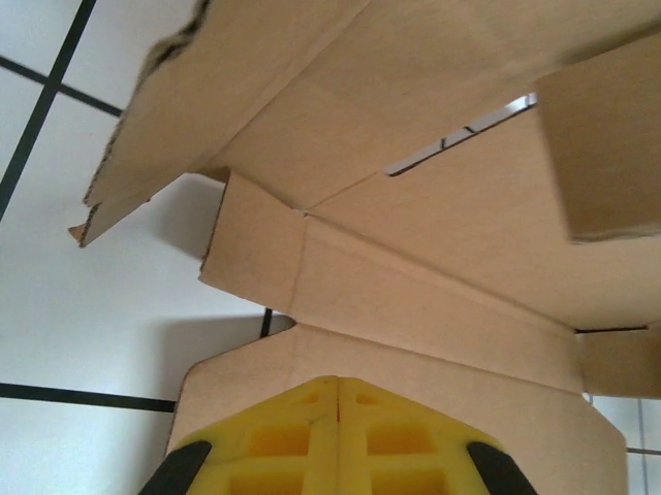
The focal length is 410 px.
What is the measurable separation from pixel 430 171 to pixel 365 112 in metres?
0.04

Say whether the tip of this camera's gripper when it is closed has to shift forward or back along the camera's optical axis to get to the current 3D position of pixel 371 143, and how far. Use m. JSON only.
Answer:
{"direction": "forward", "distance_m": 0.041}

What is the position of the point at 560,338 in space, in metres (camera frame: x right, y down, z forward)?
(0.176, 0.067, 0.307)

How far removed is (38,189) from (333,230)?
0.380ft

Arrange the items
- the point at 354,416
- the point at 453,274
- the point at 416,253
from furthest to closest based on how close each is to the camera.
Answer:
the point at 453,274
the point at 416,253
the point at 354,416

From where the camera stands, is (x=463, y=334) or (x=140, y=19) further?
(x=463, y=334)

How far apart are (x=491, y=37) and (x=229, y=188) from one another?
0.337 ft

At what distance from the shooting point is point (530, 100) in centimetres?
11.1

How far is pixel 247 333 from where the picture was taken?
0.17m

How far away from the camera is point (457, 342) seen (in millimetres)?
239

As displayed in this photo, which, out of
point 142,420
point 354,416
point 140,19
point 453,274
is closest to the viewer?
point 354,416

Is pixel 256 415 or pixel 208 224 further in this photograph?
pixel 208 224

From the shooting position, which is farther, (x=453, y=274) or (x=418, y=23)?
(x=453, y=274)

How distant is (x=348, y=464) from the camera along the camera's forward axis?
59 mm

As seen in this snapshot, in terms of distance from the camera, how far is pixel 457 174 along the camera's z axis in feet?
0.48

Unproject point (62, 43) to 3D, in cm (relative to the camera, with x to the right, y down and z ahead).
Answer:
(-9.5, -7.4, 14.5)

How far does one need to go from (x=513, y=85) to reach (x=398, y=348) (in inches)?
5.66

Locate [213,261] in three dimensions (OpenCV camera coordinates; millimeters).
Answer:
(-43, 4, 151)

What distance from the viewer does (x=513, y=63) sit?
99 millimetres

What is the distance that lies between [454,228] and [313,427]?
0.444 ft

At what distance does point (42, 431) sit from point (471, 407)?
211 millimetres

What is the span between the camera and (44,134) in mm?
137

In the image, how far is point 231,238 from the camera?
158 mm

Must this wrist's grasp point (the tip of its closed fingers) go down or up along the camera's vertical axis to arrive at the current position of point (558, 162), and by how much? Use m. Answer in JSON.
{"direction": "up", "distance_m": 0.053}

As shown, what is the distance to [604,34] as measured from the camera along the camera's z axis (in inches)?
3.47

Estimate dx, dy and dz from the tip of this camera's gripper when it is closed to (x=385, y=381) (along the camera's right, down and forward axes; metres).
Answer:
(0.027, 0.032, 0.112)

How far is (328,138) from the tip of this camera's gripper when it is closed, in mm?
82
